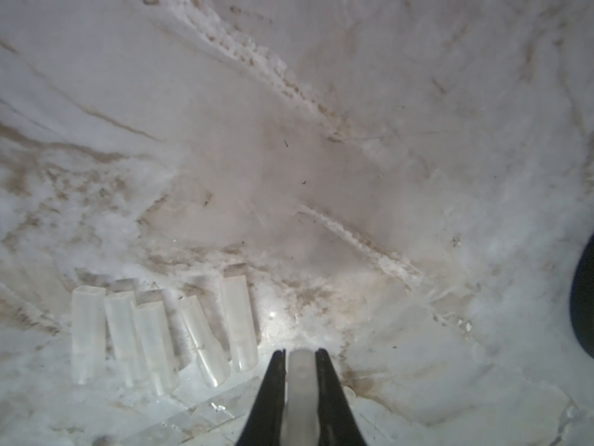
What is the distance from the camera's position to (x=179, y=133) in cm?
10.1

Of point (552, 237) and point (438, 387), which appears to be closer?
point (552, 237)

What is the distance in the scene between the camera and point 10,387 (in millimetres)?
128

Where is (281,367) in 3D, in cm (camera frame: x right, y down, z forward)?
(-0.5, 4.5, 8.3)

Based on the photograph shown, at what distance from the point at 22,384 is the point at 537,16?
10.90 inches

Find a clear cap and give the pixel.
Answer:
(300, 386)

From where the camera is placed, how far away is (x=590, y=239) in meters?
0.119

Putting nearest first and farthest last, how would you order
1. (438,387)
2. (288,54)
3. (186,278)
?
(288,54) → (186,278) → (438,387)

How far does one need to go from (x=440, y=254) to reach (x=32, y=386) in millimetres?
212

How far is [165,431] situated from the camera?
139 millimetres

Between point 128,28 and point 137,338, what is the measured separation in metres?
0.124

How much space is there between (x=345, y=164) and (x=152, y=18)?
8.8cm

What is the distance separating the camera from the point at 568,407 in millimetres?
146

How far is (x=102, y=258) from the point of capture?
11.3 centimetres

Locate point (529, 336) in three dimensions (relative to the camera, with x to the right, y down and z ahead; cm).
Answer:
(12.5, 5.7, 13.2)

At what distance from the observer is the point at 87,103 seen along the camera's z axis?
3.82 inches

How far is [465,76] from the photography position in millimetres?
99
